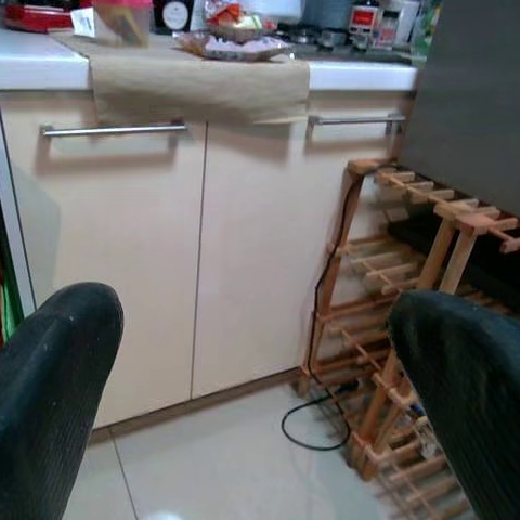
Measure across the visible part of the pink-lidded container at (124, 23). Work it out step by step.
Real size ≈ 7.2 cm
Edge pixels: (103, 23), (150, 23)
Apparent size = 150 − 103 = 47 px
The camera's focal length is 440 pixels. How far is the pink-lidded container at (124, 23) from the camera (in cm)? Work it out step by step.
Depth = focal length × real size ÷ apparent size = 440 × 7.2 ÷ 47 = 67.4 cm
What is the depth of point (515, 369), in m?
0.065
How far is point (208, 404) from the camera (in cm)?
106.1
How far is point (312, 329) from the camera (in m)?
1.034
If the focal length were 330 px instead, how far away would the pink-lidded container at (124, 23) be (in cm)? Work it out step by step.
Depth = focal length × real size ÷ apparent size = 330 × 7.2 ÷ 47 = 50.6 cm
